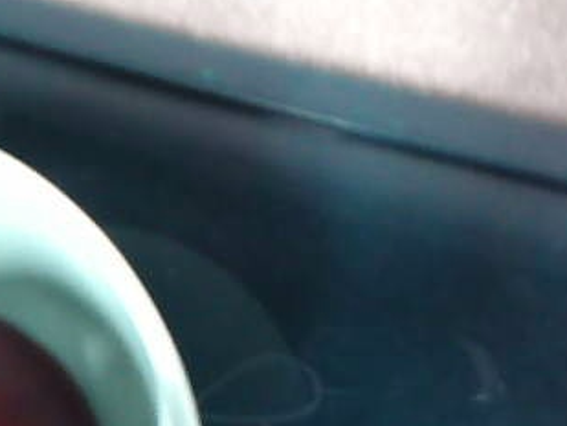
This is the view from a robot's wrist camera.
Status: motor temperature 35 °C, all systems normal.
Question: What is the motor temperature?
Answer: The motor temperature is 35 °C.

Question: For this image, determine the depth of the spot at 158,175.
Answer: Looks like 16.9 cm.

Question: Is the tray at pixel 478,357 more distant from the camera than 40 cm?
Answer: No

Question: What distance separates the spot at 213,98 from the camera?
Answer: Close to 17.1 cm.

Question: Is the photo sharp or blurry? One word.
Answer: Blurry

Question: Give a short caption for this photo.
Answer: Pale round rim over a dark, glossy surface

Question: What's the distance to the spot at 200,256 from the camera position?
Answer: I'd estimate 16.5 cm.

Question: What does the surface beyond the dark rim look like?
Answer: It is a pale, greyish-beige surface.

